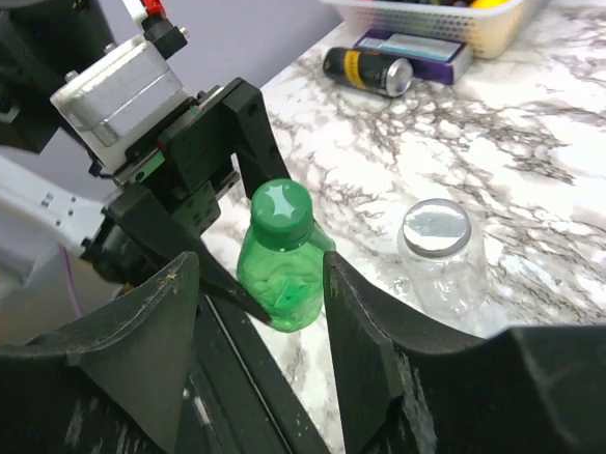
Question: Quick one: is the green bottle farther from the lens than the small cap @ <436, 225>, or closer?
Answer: closer

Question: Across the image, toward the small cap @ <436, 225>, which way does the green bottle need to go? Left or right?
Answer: right

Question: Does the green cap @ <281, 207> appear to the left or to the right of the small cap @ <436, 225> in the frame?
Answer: left

